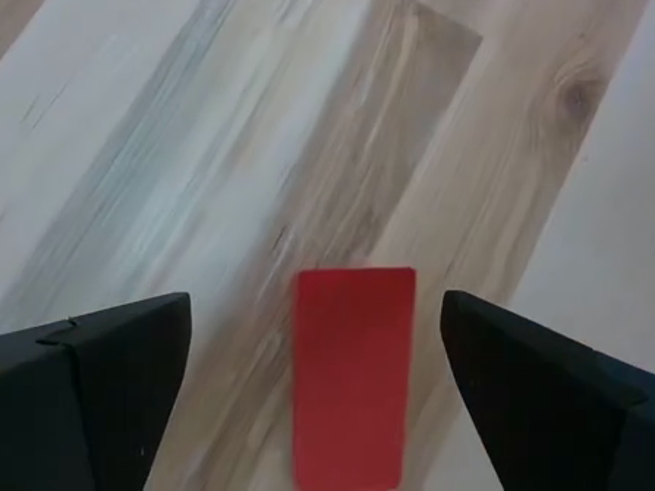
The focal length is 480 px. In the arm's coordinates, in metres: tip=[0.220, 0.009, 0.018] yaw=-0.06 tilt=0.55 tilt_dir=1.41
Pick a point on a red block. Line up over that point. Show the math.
Red block: pixel (352, 320)
Spot straight below the gripper: (303, 317)
Offset right in the picture ≈ 0.015 m
Offset up in the picture ≈ -0.001 m
Picture right, in the arm's axes = (cos(yaw), sin(yaw)) = (cos(-0.06), sin(-0.06)) = (0.998, -0.060)
Picture up, in the arm's axes = (-sin(yaw), cos(yaw)) = (0.060, 0.998)
Move = offset right × picture right + offset up × picture up = 0.015 × (0.998, -0.060) + (-0.001) × (0.060, 0.998) = (0.015, -0.002) m
New position = tip + move = (0.220, 0.009) + (0.015, -0.002) = (0.235, 0.007) m
Length of the move = √(0.015² + (-0.002)²) = 0.015 m
Lined up already (within 0.02 m)? 0.015 < 0.02, so yes
